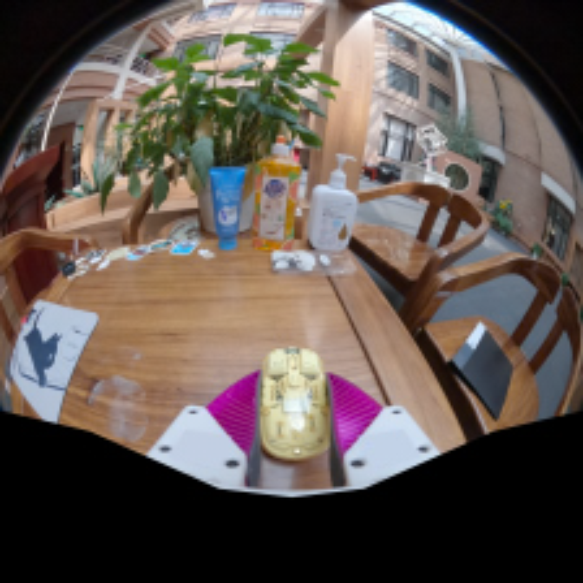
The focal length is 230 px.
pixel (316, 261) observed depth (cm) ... 40.5
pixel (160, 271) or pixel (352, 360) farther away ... pixel (160, 271)
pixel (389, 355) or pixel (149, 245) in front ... pixel (389, 355)
